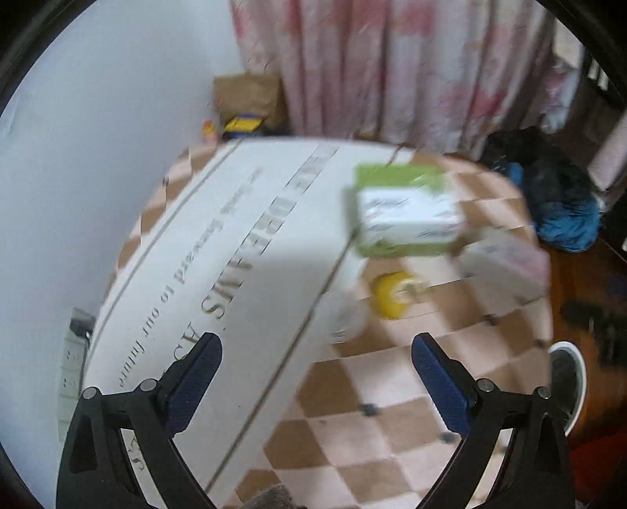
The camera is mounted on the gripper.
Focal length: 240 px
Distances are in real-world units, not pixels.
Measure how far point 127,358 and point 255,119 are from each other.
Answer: Roughly 88.8 centimetres.
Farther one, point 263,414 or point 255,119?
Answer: Point 255,119.
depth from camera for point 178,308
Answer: Roughly 21.4 centimetres.
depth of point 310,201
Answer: Roughly 25.7 centimetres.
